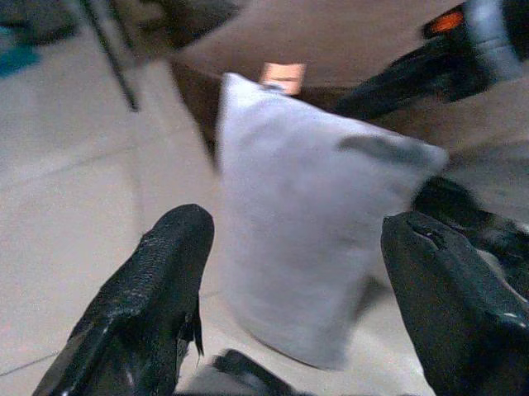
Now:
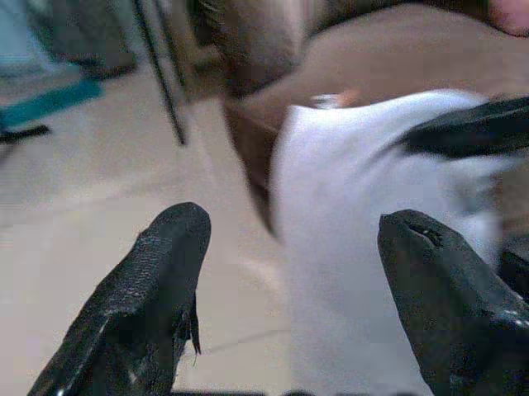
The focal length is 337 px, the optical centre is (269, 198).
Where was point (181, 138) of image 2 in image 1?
[132, 102]
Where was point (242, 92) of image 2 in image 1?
[185, 41]
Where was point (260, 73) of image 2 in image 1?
[202, 18]
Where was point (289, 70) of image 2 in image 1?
[232, 13]
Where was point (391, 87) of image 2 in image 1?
[332, 24]
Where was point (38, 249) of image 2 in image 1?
out of view
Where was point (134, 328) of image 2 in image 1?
on the gripper
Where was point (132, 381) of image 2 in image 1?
on the gripper
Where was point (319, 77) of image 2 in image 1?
[262, 20]
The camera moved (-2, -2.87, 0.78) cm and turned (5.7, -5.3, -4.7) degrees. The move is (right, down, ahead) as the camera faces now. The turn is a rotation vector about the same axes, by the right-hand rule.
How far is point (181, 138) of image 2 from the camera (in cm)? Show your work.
Same point in image 1: (132, 102)
Lens distortion: small
Without the rotation = (132, 102) rotated by (-5.7, 5.3, 4.7) degrees = (176, 131)
Shift in y = 131 − 138 = -7 px, too small to triangulate
Estimated depth ≈ 113.1 cm
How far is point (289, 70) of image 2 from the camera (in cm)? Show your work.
Same point in image 1: (232, 13)
Lens distortion: small
Without the rotation = (232, 13) rotated by (-5.7, 5.3, 4.7) degrees = (277, 54)
Shift in y = 54 − 70 = -16 px
Pixels from centre = 54 − 198 = -144 px
Depth = (focal length × move down − pixels from centre × move ahead) ÷ shift = (337 × (-2.87) − (-144) × 0.78) ÷ (-16) = (-967.19 − (-112.32)) ÷ (-16) = -854.87 ÷ (-16) = 53.4 cm
